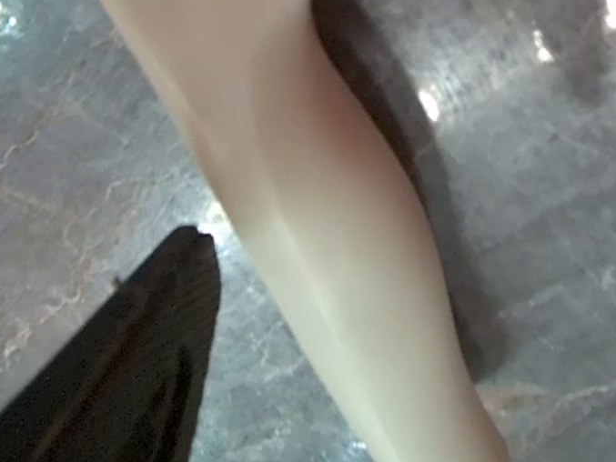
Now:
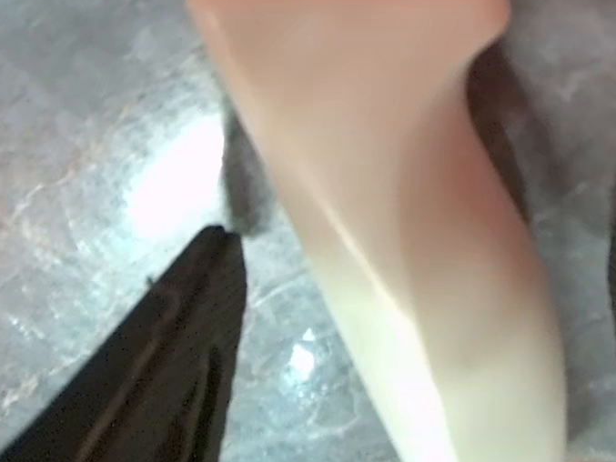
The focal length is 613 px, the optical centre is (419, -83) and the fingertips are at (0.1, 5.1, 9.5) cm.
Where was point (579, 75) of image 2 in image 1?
[425, 20]
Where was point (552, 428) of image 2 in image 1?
[435, 321]
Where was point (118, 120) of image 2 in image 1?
[68, 84]
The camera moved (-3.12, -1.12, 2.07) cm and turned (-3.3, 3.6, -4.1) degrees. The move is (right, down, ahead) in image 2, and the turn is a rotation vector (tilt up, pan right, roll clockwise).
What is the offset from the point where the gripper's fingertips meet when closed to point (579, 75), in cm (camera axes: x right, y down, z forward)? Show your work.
Same point in image 1: (425, 20)
Lens distortion: small
Without the rotation = (425, 20) rotated by (3.3, -3.6, 4.1) degrees = (380, -17)
Shift in x = 380 - 579 = -199 px
Pixels from centre = 380 - 419 = -39 px
Depth = (focal length * move right - pixels from centre * move ahead) / shift = (613 * (-3.12) - (-39) * 2.07) / (-199) = (-1912.56 - (-80.73)) / (-199) = -1831.83 / (-199) = 9.2 cm
Right of the camera: about 2.4 cm
Down from the camera: about 2.2 cm
Offset = (right, down, depth) - fingertips = (2.4, 2.2, 9.2) - (0.1, 5.1, 9.5) = (2.3, -2.9, -0.3) cm
Between the fingers? no
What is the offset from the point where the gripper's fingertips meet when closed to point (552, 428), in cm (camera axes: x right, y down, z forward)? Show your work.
Same point in image 1: (435, 321)
Lens distortion: small
Without the rotation = (435, 321) rotated by (3.3, -3.6, 4.1) degrees = (370, 272)
Shift in x = 370 - 552 = -182 px
Pixels from centre = 370 - 419 = -49 px
Depth = (focal length * move right - pixels from centre * move ahead) / shift = (613 * (-3.12) - (-49) * 2.07) / (-182) = (-1912.56 - (-101.43)) / (-182) = -1811.13 / (-182) = 10.0 cm
Right of the camera: about 2.2 cm
Down from the camera: about 7.8 cm
Offset = (right, down, depth) - fingertips = (2.2, 7.8, 10.0) - (0.1, 5.1, 9.5) = (2.1, 2.7, 0.5) cm
Between the fingers? no
